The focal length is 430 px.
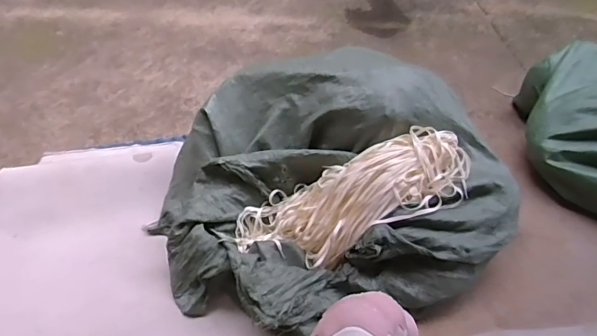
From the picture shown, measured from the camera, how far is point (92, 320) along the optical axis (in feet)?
3.13

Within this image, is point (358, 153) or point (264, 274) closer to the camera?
point (264, 274)

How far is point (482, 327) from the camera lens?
94.8 centimetres

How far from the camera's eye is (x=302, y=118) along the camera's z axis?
1.03 m

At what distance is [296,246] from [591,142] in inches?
34.47

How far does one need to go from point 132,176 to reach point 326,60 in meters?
0.59

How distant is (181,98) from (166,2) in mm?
683

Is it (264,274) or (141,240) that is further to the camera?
(141,240)

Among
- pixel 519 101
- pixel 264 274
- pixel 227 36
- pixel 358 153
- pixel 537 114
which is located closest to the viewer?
pixel 264 274

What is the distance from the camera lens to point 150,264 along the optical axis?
102.2 cm

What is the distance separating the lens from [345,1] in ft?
6.76

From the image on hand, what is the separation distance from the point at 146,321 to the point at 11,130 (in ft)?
2.49

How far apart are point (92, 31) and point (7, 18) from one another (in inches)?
13.47

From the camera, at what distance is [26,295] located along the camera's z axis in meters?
0.97

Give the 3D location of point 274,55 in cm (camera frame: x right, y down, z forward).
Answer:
(-9.1, -43.4, 167.2)

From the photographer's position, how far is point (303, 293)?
92.6 cm

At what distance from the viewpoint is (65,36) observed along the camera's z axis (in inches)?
64.89

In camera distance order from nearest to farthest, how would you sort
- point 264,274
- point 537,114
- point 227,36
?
point 264,274
point 537,114
point 227,36

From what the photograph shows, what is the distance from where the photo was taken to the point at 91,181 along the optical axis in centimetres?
117.0

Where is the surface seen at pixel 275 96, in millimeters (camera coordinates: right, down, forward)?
(-54, -173, 1053)

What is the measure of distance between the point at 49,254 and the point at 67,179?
22.1cm

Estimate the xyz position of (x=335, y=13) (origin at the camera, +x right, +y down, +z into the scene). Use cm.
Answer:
(16.8, -69.3, 194.6)

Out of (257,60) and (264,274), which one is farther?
(257,60)
